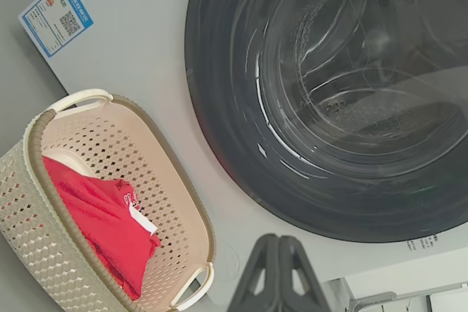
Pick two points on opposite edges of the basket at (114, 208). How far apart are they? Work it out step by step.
Real size ≈ 23.5 cm
Edges: (26, 266), (179, 167)
Apparent size = √((179 - 26)² + (266 - 167)²) = 182 px
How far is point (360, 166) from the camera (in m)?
0.546
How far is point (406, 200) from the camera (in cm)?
52.3
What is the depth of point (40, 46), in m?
0.529
